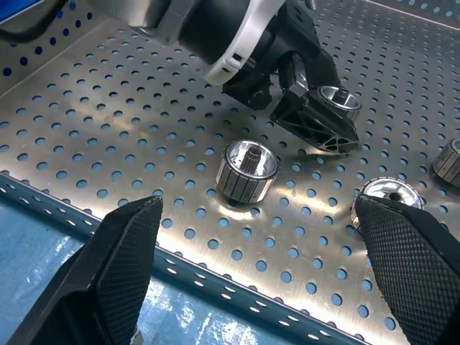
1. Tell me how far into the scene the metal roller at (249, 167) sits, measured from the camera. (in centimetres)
Depth: 16.5 centimetres.
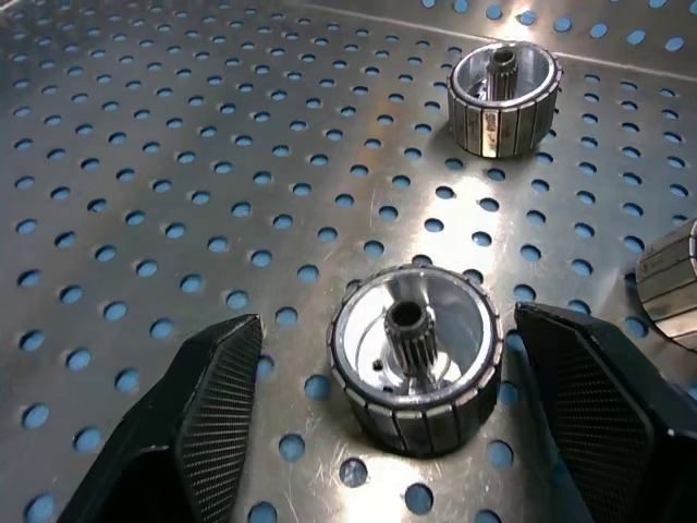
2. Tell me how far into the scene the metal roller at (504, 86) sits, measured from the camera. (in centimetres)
Depth: 13.8 centimetres.
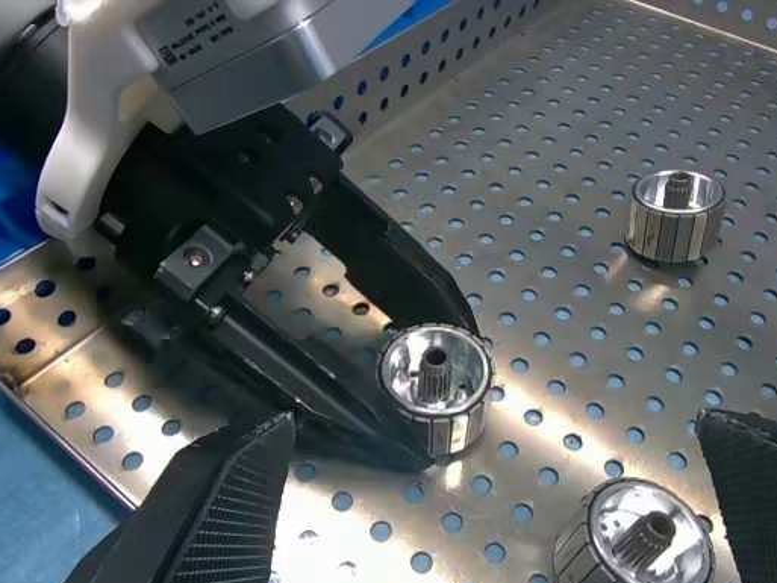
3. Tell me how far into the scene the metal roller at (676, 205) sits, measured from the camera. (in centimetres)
Depth: 24.1 centimetres.
